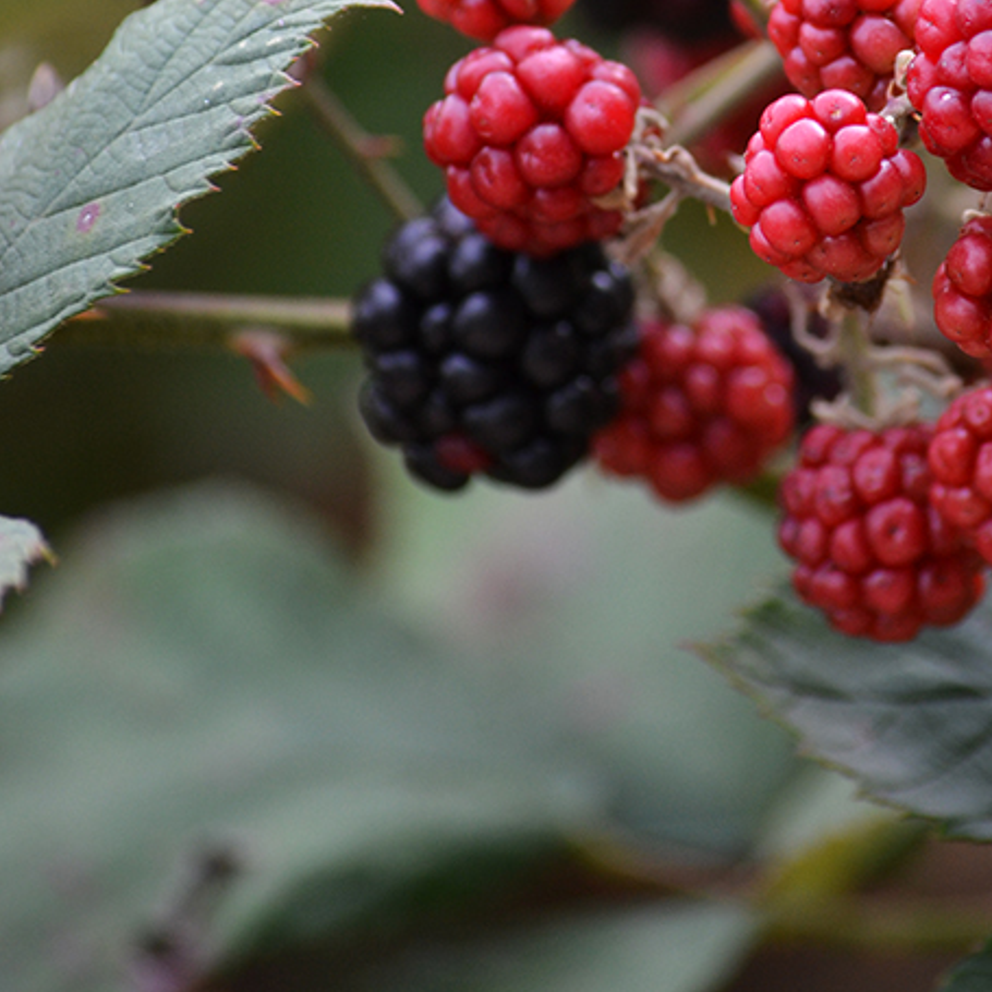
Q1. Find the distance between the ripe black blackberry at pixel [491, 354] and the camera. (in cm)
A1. 18.5 centimetres.

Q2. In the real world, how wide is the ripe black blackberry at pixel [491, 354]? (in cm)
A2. 1.8 centimetres.

